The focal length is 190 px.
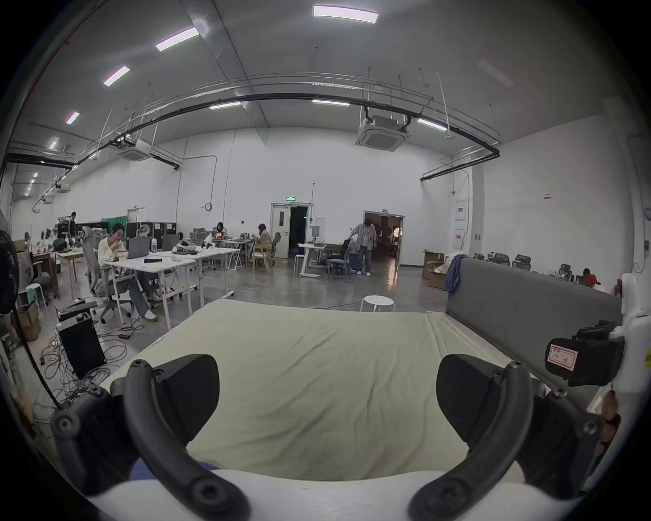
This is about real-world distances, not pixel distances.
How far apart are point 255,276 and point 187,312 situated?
225.2 cm

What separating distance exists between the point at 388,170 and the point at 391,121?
3973mm

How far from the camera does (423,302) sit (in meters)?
3.294

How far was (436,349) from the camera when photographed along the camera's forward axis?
0.906m

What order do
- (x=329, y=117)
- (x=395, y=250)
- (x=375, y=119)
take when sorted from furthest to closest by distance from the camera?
1. (x=395, y=250)
2. (x=329, y=117)
3. (x=375, y=119)

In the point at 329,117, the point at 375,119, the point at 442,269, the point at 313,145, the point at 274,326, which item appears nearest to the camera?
the point at 274,326

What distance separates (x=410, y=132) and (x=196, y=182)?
8.838 m

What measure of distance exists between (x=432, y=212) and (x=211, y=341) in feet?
28.111

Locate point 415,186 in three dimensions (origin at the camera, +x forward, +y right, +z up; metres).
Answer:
(7.059, 3.726, 3.109)

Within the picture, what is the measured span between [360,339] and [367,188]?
6.919 metres

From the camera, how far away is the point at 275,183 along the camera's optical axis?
6766 mm

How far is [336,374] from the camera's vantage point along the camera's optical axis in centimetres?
73.4

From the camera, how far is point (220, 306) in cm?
131.1

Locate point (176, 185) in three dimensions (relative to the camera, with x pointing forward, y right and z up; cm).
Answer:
(640.6, -656.5, 331.7)

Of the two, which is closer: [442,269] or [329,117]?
[442,269]

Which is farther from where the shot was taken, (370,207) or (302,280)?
(370,207)

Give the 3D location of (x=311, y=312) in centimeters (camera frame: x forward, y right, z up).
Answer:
(139.7, -10.7, -38.2)

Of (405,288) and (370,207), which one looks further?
(370,207)

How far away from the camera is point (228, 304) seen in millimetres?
1386

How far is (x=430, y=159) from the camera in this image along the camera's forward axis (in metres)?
6.885

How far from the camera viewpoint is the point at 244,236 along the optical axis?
19.767 feet

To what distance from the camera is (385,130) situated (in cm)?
321.6

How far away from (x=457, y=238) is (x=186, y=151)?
1248.6 centimetres
